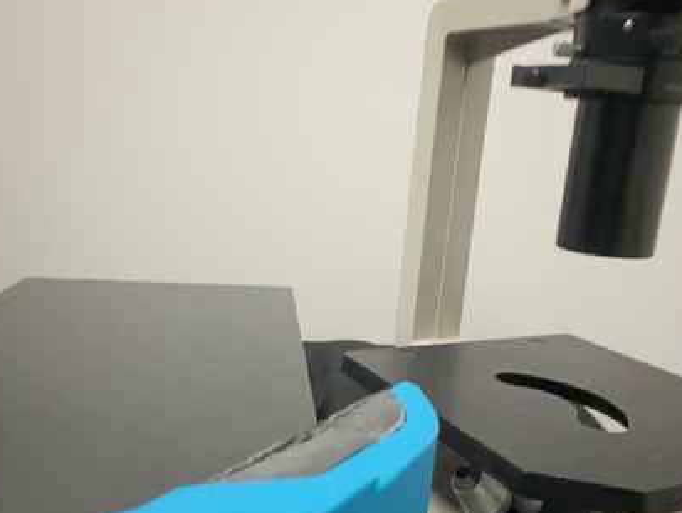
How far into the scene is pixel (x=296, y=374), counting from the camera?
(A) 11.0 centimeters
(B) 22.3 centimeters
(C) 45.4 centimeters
(C)
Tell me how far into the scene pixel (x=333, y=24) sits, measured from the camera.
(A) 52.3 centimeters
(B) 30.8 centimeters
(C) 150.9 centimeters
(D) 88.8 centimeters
(D)
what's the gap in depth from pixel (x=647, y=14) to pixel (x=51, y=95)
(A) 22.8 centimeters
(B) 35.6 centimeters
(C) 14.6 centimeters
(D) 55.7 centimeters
(D)
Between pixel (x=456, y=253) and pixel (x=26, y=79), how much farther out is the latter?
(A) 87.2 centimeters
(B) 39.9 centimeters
(B)
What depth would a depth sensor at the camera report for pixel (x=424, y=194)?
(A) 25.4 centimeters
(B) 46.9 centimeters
(B)
